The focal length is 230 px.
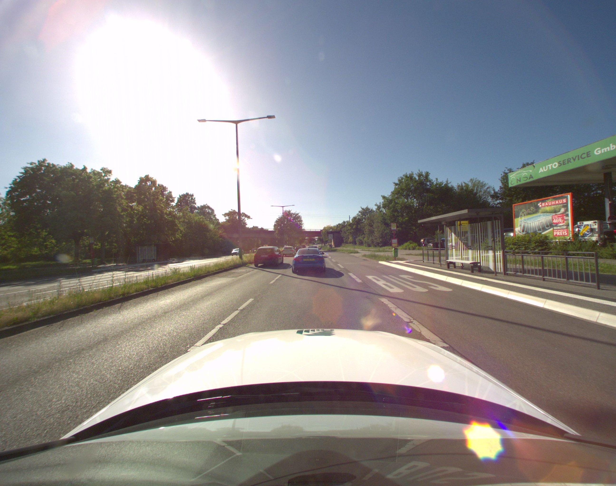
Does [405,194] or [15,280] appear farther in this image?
[405,194]

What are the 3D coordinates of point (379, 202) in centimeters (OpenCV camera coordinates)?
(1242, -715, 4235)

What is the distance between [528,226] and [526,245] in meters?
1.36

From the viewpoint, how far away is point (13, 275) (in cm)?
1934

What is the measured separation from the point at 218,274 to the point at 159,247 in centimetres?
4306

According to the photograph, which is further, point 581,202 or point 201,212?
point 201,212

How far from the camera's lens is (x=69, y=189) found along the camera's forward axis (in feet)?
98.6

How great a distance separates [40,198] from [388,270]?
41762 mm

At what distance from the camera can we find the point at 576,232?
1273 centimetres

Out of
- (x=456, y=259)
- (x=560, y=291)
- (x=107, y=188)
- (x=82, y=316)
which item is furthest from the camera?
(x=107, y=188)

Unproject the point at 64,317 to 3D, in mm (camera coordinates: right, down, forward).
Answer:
(-5557, 1682, 5176)

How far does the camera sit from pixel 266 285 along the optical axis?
9.24m

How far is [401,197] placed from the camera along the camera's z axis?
1609 inches

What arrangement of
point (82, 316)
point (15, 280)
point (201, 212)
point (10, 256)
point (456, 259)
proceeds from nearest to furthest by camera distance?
point (82, 316) → point (456, 259) → point (15, 280) → point (10, 256) → point (201, 212)

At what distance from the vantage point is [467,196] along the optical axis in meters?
36.4

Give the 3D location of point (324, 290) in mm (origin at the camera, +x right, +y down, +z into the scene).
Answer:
(401, 1625, 7724)

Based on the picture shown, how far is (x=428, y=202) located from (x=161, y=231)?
4218 centimetres

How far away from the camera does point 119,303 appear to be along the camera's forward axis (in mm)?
6604

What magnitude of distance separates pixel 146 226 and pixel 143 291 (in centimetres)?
3237

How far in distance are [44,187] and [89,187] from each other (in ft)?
13.8

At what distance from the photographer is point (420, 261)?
16.3 m

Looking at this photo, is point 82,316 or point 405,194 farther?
point 405,194

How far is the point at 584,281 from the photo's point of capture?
700 cm
